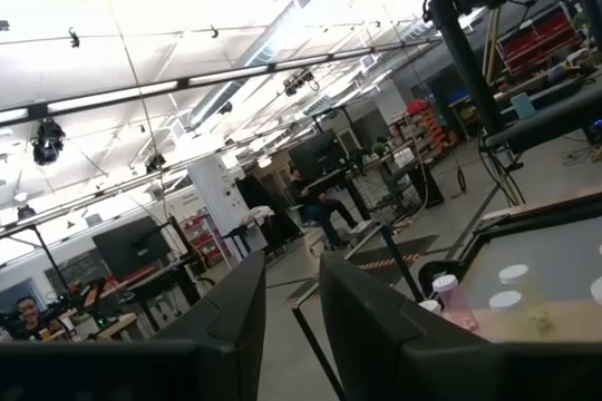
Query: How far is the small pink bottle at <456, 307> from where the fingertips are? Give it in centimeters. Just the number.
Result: 36.4
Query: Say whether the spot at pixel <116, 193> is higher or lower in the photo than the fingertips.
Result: higher
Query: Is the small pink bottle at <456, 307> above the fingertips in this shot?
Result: no
